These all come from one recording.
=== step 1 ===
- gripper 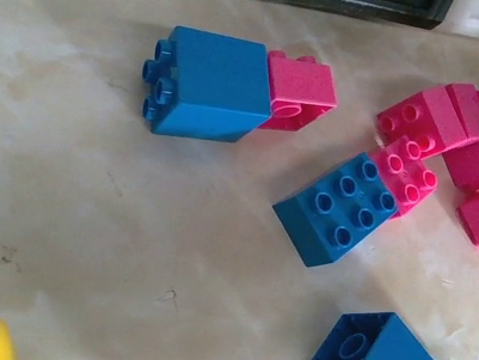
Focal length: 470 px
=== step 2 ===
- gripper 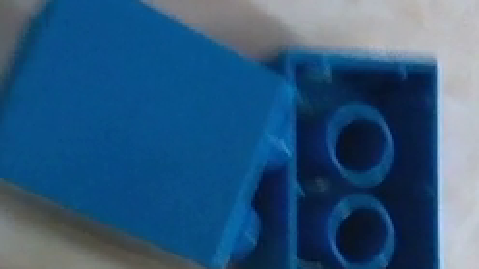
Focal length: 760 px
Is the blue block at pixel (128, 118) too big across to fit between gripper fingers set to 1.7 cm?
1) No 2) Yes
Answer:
2) Yes
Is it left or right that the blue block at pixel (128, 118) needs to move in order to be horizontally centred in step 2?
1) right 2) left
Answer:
1) right
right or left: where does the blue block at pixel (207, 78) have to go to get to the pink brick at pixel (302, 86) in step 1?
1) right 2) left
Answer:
1) right
